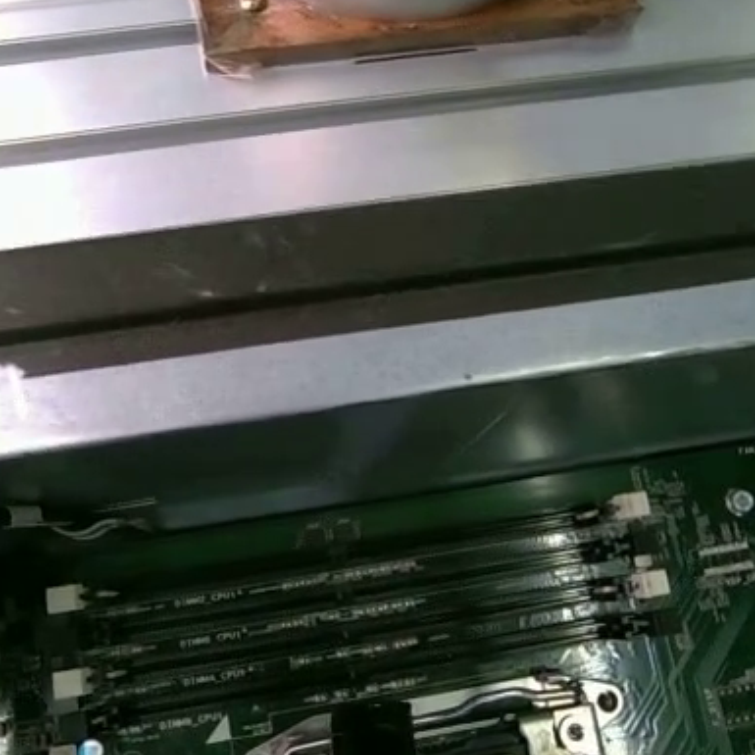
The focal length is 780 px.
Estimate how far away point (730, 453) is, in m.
0.23
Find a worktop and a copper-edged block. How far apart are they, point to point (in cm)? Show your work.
Worktop: at (291, 167), depth ≈ 26.3 cm
Copper-edged block: at (408, 30), depth ≈ 27.2 cm
Difference in the image plane ≈ 6.6 cm
Depth difference = 27.2 − 26.3 = 0.9 cm
Total distance = √(difference in the image plane² + depth difference²) = √(6.6² + 0.9²) = 6.7 cm
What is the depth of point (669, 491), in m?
0.23
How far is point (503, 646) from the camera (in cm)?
21.1
